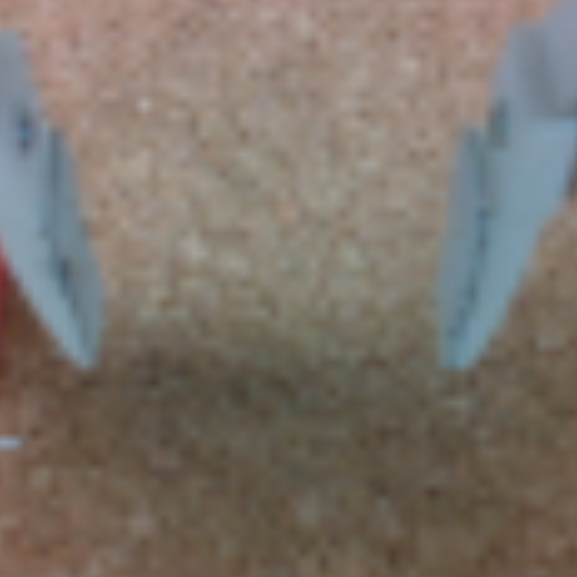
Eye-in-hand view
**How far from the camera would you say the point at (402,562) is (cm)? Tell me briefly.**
The camera is separated from the point at (402,562) by 17.9 cm.

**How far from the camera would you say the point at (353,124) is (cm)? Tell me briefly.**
The camera is separated from the point at (353,124) by 24.1 cm.

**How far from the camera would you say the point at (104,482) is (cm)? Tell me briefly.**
The camera is separated from the point at (104,482) by 19.0 cm.

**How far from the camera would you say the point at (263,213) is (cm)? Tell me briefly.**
The camera is separated from the point at (263,213) by 22.6 cm.

